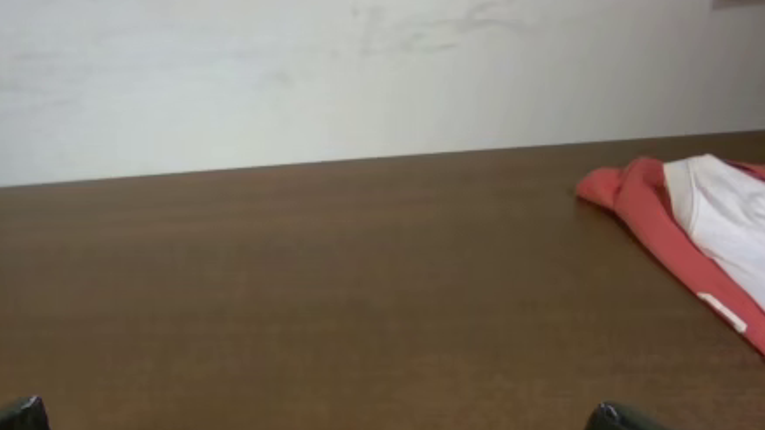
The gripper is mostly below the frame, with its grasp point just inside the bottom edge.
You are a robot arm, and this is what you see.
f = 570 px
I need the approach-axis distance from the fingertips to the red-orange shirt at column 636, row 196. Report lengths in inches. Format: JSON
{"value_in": 13.5}
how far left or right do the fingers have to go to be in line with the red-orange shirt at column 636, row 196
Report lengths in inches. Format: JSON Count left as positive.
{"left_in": -9.9}
